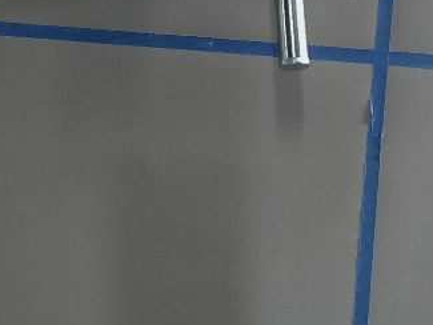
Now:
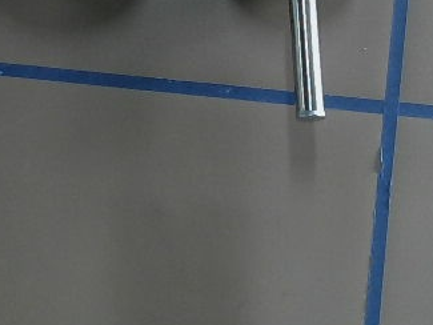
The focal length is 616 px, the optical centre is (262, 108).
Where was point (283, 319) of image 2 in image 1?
[272, 276]
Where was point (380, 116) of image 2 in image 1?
[369, 66]
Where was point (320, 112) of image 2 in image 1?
[304, 60]
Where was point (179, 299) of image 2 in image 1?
[165, 258]
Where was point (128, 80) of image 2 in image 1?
[107, 35]
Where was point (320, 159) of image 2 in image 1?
[308, 112]
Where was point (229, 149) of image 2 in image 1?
[214, 104]
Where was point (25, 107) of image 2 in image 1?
[2, 65]
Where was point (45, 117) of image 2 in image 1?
[23, 75]
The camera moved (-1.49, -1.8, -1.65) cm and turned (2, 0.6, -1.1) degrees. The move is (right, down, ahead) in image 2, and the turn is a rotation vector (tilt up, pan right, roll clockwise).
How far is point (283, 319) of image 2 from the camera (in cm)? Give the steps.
In image 1: (272, 276)
Lens distortion: small
Corrected for the turn = (272, 276) rotated by (-2, -0.6, 1.1) degrees = (262, 299)
Shift in x = 262 - 283 = -21 px
Pixels from centre = 262 - 262 = 0 px
Depth = (focal length × move right - pixels from centre × move ahead) / shift = (616 × (-1.49) - 0 × (-1.65)) / (-21) = (-917.84 - 0) / (-21) = -917.84 / (-21) = 43.7 cm
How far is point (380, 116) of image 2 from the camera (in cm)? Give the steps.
In image 1: (369, 66)
Lens distortion: small
Corrected for the turn = (369, 66) rotated by (-2, -0.6, 1.1) degrees = (363, 90)
Shift in y = 90 - 116 = -26 px
Pixels from centre = 90 - 108 = -18 px
Depth = (focal length × move down - pixels from centre × move ahead) / shift = (616 × (-1.8) - (-18) × (-1.65)) / (-26) = (-1108.8 - 29.7) / (-26) = -1138.5 / (-26) = 43.8 cm
